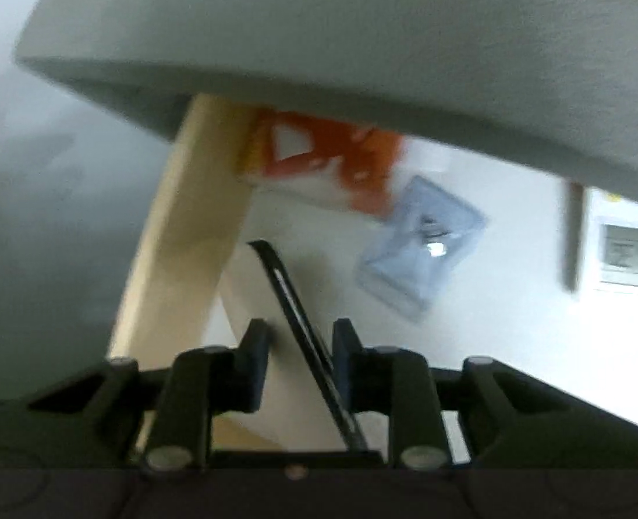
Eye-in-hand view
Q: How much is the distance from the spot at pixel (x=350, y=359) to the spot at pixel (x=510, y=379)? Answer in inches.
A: 1.5 inches
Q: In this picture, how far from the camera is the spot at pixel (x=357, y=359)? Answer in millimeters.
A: 100 millimeters
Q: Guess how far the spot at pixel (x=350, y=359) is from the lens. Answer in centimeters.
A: 10.0 centimeters
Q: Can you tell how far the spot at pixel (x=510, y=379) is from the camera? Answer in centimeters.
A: 8.2 centimeters
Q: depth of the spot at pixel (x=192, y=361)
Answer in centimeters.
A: 9.0 centimeters
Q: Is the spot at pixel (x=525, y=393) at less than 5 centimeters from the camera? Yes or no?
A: no
